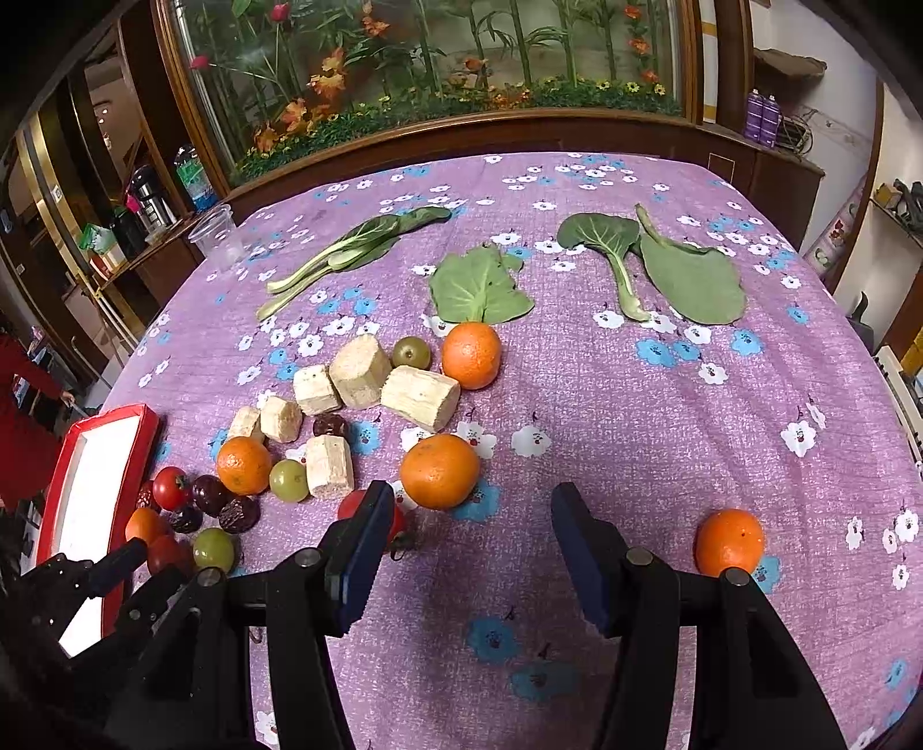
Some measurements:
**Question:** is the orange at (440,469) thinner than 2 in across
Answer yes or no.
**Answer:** Yes

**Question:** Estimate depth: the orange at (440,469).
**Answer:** About 5.8 in

